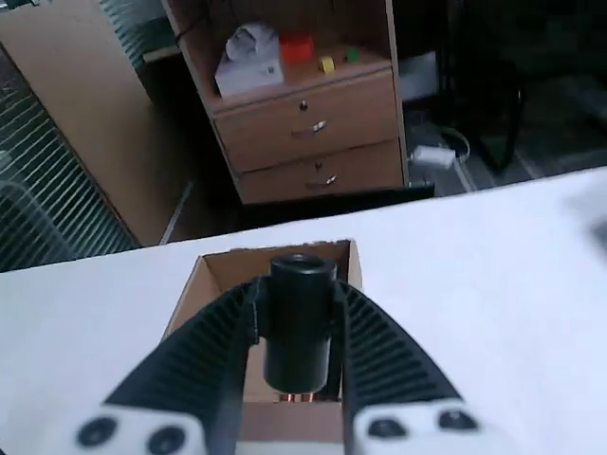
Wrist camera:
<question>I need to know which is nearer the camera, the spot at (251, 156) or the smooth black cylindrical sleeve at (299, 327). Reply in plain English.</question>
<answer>Should be the smooth black cylindrical sleeve at (299, 327).</answer>
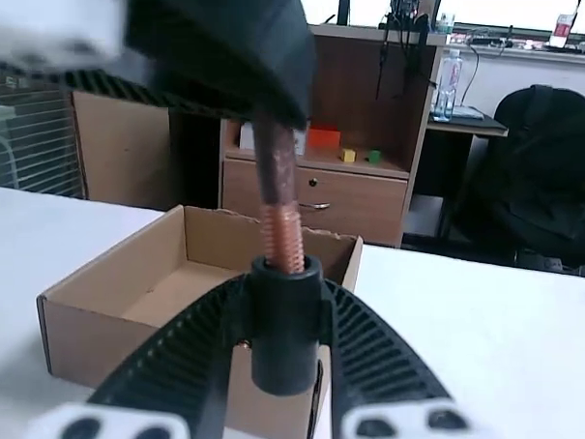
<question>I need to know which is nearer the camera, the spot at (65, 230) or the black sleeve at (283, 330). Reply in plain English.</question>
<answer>Should be the black sleeve at (283, 330).</answer>
